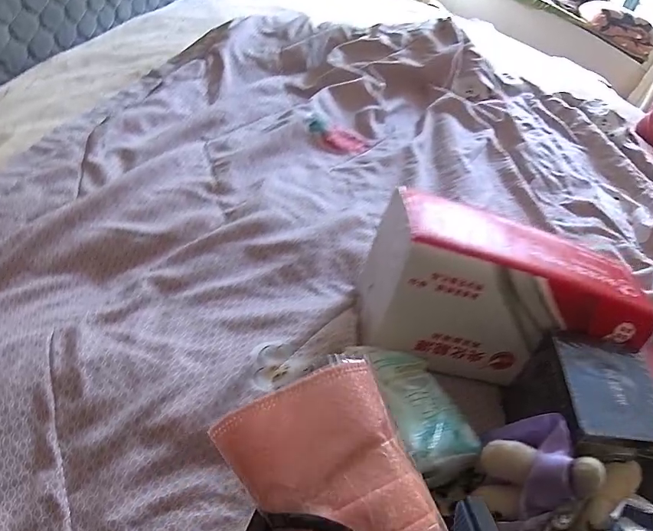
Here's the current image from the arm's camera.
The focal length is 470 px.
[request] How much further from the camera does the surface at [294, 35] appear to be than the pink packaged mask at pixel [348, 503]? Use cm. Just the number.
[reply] 52.3
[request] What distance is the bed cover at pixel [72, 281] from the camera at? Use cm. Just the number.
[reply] 26.0
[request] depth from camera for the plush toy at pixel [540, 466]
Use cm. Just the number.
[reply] 18.4
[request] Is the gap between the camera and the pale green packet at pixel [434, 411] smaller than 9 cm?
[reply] no
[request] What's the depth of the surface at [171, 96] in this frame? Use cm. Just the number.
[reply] 45.6
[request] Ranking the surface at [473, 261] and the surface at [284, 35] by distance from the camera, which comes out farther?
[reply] surface at [284, 35]
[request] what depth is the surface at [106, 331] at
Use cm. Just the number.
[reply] 23.4
